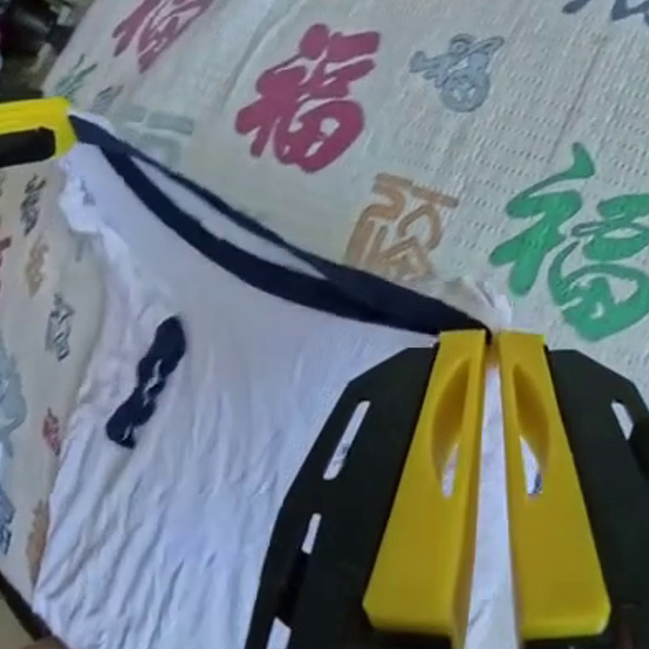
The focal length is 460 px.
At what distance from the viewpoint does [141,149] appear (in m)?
0.399

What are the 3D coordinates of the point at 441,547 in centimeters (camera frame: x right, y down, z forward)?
(1.6, 3.4, 6.5)

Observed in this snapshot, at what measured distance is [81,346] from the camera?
415 millimetres

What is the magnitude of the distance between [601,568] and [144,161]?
1.422 ft

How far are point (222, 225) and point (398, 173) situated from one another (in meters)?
0.137

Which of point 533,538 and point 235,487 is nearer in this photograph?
point 533,538

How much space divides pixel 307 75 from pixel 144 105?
0.565 feet

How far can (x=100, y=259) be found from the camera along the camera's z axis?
16.24 inches

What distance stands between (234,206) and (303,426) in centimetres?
16.3

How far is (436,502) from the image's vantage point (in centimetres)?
7.2

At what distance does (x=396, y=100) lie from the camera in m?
0.284

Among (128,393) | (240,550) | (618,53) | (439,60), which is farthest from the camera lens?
(128,393)

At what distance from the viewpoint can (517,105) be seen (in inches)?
9.50

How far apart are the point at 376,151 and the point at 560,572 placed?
0.899 ft

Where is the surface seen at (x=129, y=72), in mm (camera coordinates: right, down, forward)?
(-220, -254, 448)

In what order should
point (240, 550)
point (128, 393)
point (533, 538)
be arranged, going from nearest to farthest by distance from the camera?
point (533, 538), point (240, 550), point (128, 393)

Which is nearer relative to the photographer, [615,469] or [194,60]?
[615,469]

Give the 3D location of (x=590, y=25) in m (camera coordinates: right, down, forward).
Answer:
(0.148, -0.193, 0.223)

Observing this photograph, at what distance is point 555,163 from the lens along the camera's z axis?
0.741ft

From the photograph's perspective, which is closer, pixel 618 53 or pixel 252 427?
pixel 618 53

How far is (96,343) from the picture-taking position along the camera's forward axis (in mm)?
408

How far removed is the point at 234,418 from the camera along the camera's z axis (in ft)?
1.059

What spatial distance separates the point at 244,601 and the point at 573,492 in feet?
1.055
